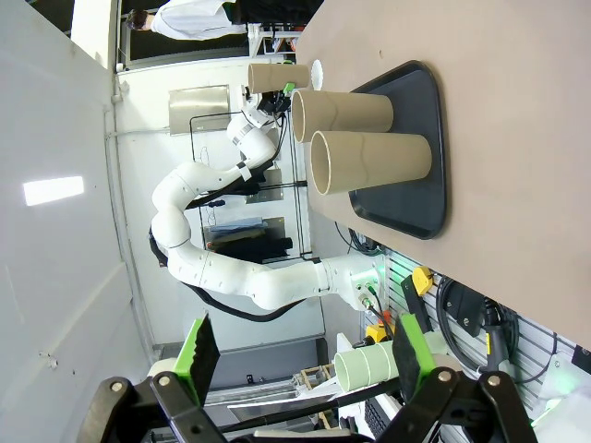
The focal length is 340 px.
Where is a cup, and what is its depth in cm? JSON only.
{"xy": [349, 161], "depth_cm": 40.2}
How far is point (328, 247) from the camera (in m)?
3.81
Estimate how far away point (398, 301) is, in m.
0.89
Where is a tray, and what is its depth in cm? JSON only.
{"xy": [411, 208], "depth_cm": 51.8}
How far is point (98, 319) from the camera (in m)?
2.83
